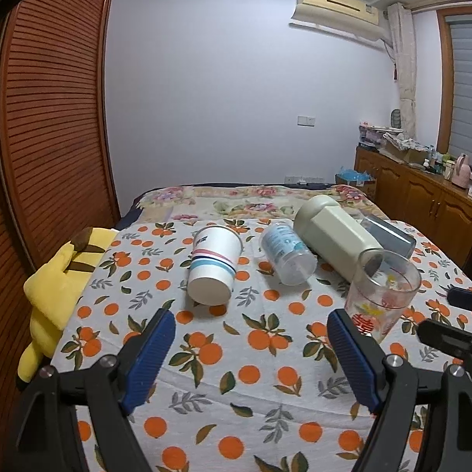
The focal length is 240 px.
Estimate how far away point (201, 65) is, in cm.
149.3
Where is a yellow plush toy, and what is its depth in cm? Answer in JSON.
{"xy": [55, 286], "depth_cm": 35.9}
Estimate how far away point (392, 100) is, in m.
1.797
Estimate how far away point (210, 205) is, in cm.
116.7
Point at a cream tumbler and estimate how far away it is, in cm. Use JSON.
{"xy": [336, 234], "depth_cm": 31.7}
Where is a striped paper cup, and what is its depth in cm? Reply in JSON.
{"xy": [214, 265], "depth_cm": 26.6}
